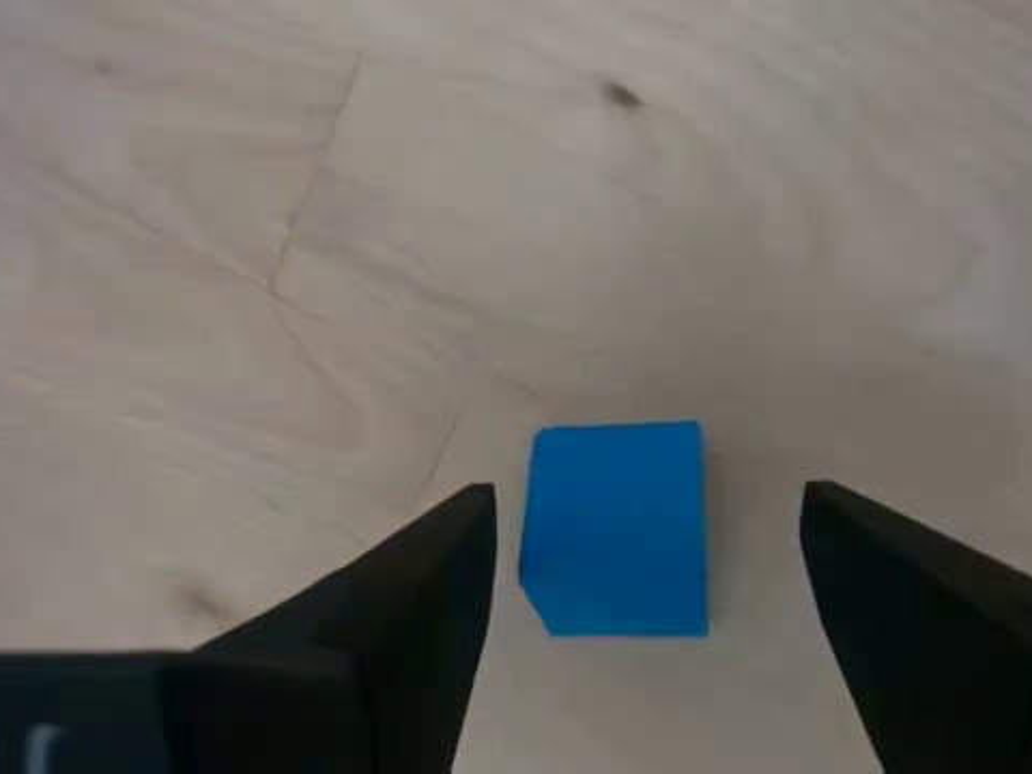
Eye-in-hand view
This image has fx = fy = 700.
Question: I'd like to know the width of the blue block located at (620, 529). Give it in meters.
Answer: 0.030 meters

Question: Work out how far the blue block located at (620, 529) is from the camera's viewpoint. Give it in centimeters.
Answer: 11.1 centimeters

